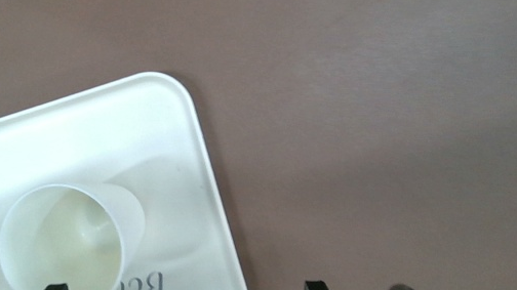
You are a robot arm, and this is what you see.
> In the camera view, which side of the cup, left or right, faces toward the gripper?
right
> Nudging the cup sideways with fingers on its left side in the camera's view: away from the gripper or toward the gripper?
toward the gripper
